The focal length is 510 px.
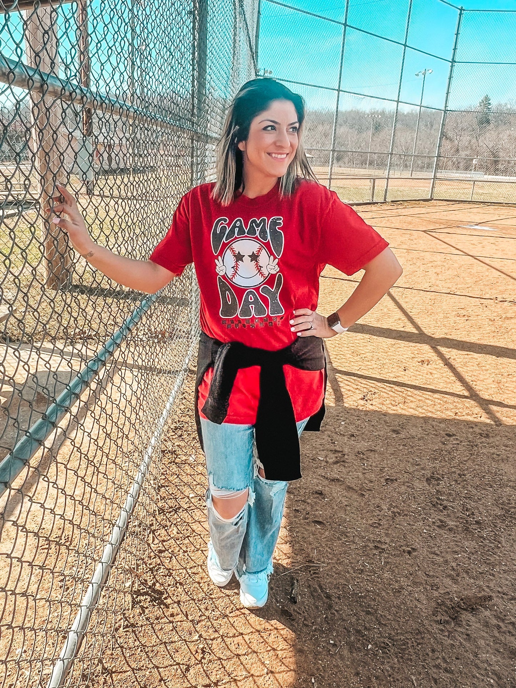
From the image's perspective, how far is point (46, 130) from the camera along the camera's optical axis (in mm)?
3354

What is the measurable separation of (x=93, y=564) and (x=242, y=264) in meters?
1.39

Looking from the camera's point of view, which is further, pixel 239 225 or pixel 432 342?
pixel 432 342

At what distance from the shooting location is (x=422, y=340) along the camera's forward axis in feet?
16.4

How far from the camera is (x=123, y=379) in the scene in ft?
6.89

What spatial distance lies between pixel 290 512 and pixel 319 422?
86cm

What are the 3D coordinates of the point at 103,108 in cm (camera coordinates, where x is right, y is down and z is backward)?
(-45, -69, -148)

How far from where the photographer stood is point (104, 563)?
1768mm

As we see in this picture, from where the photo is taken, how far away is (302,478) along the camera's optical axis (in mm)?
2857

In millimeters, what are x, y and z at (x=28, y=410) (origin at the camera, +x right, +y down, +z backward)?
(-1508, 436, -3334)

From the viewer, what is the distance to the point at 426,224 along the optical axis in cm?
1263

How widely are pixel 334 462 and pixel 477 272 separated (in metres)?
5.84

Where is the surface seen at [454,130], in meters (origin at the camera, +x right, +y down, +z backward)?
(7.85, -8.52, -20.31)

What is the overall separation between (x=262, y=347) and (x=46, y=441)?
1975mm

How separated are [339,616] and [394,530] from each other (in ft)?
2.05

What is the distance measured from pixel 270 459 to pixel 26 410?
219 centimetres

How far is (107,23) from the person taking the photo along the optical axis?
1.58 meters

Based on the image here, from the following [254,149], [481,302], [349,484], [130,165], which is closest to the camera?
[254,149]

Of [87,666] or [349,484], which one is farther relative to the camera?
[349,484]

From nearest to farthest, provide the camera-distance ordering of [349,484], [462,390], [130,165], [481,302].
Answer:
[130,165]
[349,484]
[462,390]
[481,302]

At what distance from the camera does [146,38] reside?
2.04 m

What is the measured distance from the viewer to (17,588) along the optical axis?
197 cm
